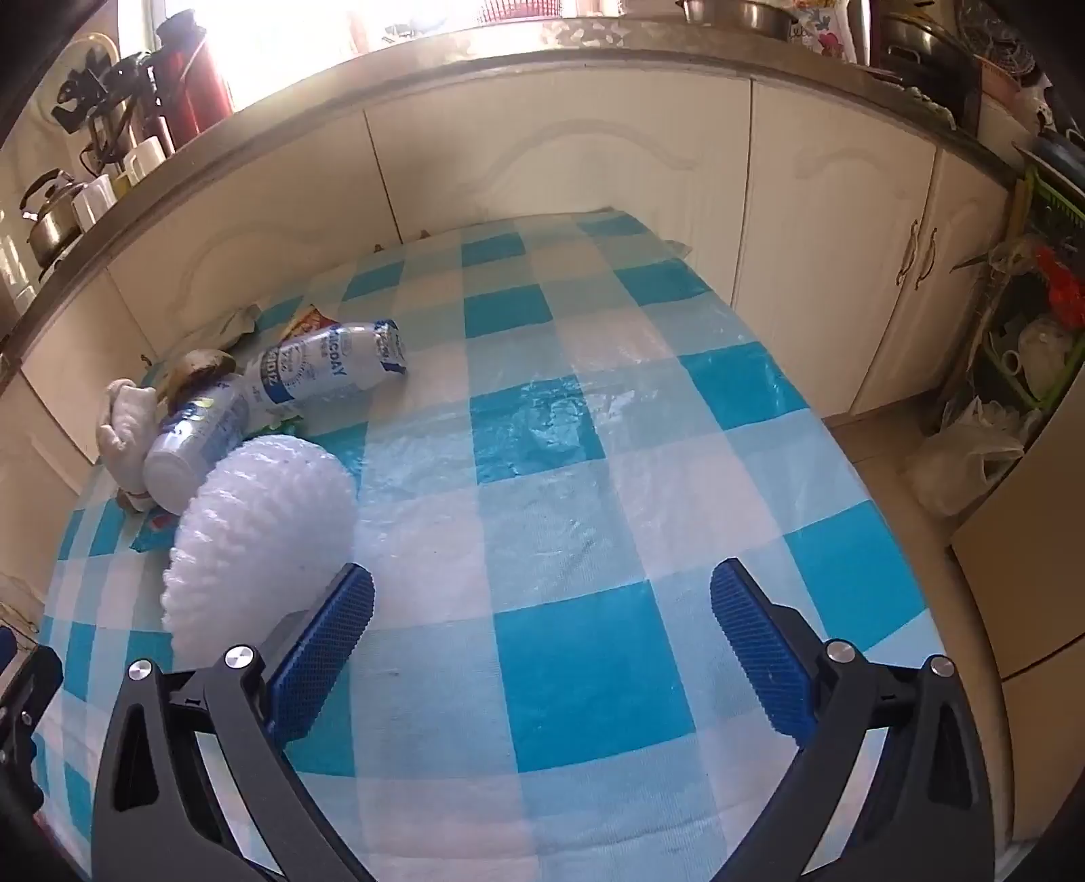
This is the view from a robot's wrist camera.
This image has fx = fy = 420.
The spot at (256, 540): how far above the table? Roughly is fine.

4 centimeters

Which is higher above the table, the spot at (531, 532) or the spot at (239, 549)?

the spot at (239, 549)

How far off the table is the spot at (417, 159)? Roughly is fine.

9 centimeters

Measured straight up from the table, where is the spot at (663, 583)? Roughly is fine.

0 centimeters

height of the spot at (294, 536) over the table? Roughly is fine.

4 centimeters

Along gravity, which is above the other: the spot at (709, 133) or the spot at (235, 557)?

the spot at (709, 133)

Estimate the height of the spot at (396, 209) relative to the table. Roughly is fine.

4 centimeters

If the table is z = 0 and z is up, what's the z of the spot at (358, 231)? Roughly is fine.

3 centimeters

